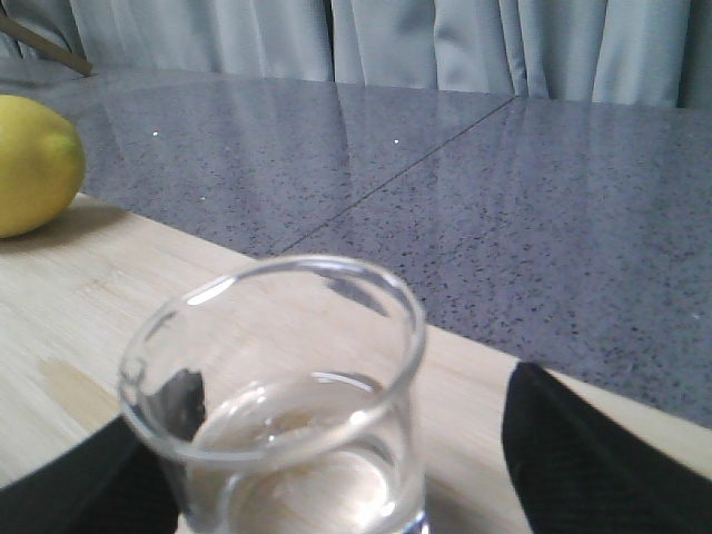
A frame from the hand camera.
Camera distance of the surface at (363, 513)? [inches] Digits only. 3.4
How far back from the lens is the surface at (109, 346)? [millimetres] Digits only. 188
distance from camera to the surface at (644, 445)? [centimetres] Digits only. 8.3
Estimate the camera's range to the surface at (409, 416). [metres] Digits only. 0.125
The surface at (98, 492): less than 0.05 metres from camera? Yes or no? No
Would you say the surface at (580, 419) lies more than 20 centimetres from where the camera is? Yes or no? No
